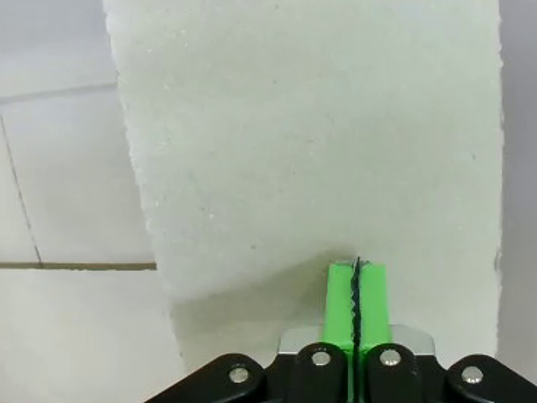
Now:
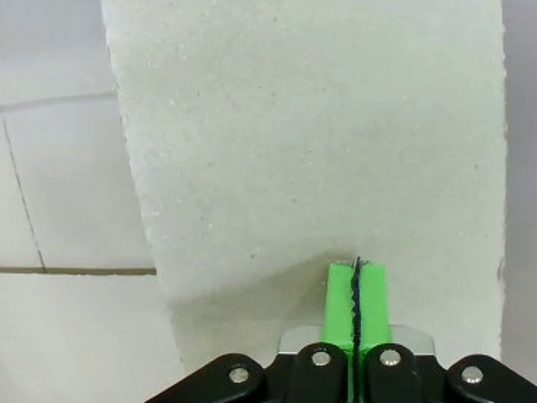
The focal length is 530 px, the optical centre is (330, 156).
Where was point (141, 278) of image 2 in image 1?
[140, 273]
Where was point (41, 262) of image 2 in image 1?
[38, 257]
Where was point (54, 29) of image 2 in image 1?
[52, 22]
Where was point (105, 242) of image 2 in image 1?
[103, 236]
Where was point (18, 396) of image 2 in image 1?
[14, 393]
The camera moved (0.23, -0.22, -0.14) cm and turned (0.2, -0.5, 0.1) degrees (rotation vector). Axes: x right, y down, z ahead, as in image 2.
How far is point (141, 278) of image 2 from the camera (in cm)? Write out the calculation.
Same point in image 1: (140, 273)
Lens distortion: too large to triangulate
Estimated depth ≈ 26.1 cm
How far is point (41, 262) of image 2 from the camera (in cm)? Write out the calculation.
Same point in image 1: (38, 257)
Lens distortion: too large to triangulate
Estimated depth ≈ 26.4 cm
